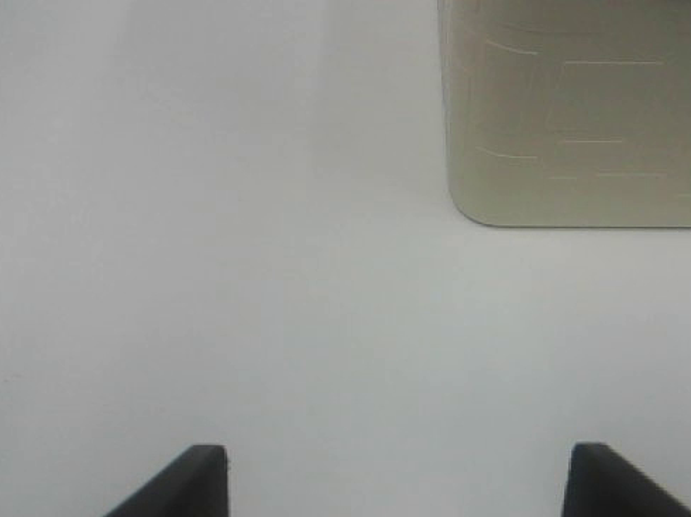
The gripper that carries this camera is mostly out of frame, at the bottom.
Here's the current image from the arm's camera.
Shift the hand to face the beige bin at (624,111): how much over and up or down? Reply in plain English. That's 11.2 centimetres right and 4.1 centimetres up.
Along the tool's pointing axis, how far past the tip is the beige bin at (624,111)? Reply in plain English. The beige bin at (624,111) is 24.2 centimetres ahead.
